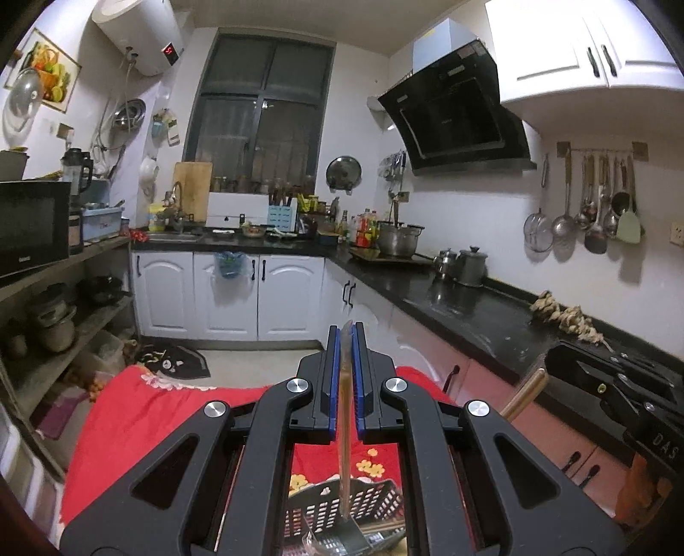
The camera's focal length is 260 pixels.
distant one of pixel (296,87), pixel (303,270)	Pixel (296,87).
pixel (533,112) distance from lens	63 cm.
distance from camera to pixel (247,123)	190 cm.
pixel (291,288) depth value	163 cm.
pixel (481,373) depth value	52 cm.
